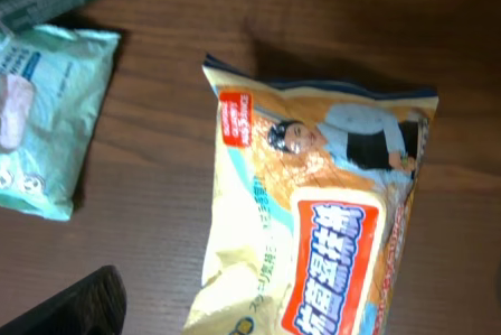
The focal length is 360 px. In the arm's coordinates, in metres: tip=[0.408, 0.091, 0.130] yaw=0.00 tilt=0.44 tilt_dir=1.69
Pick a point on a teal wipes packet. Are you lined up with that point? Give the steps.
Teal wipes packet: pixel (18, 165)
Going straight down, the gripper lands at: (310, 224)
Gap right in the picture ≈ -0.168 m
Gap up in the picture ≈ 0.030 m
Picture right, in the arm's axes = (cos(yaw), sin(yaw)) = (cos(0.00), sin(0.00)) = (1.000, 0.000)
Picture up, in the arm's axes = (-sin(yaw), cos(yaw)) = (0.000, 1.000)
Move = gap right × picture right + gap up × picture up = -0.168 × (1.000, 0.000) + 0.030 × (0.000, 1.000) = (-0.168, 0.030) m
Target = tip + move = (0.408, 0.091) + (-0.168, 0.030) = (0.240, 0.121) m
Length of the move = √((-0.168)² + 0.030²) = 0.171 m
Lined up (within 0.02 m)? 0.171 ≥ 0.02, so no
